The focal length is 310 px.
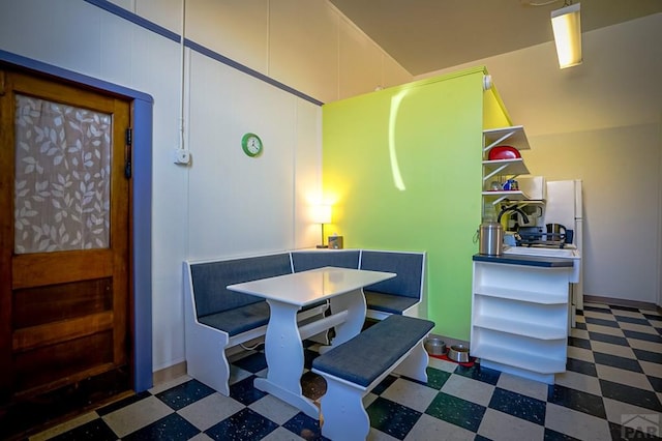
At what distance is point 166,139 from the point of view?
7.93ft

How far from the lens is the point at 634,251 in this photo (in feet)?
14.5

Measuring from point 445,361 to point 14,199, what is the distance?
3353 mm

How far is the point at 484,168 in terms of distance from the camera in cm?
298

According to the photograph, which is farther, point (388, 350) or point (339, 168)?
point (339, 168)

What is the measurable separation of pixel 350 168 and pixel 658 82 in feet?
13.7

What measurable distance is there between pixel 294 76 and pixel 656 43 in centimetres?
454

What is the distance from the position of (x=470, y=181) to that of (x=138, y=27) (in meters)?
3.02

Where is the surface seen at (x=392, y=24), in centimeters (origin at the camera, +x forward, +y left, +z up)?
(436, -88, 279)

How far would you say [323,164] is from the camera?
4000 millimetres

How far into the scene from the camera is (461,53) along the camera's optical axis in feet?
16.4

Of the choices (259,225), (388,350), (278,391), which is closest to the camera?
(388,350)

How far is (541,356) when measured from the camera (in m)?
2.50

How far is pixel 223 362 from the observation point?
2.23 meters

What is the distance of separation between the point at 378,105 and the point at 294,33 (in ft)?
4.17

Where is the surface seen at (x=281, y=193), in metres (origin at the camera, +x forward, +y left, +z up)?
(3.43, 0.55, 0.31)

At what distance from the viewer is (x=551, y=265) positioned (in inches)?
91.0

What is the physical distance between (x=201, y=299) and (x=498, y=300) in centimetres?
260

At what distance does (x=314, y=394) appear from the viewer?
2.23 m

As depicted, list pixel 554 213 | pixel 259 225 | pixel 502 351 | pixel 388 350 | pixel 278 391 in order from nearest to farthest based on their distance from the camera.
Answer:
pixel 388 350, pixel 278 391, pixel 502 351, pixel 259 225, pixel 554 213

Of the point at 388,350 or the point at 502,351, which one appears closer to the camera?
the point at 388,350

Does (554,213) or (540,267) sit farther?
(554,213)

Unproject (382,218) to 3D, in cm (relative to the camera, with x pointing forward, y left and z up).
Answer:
(353, -59, 2)
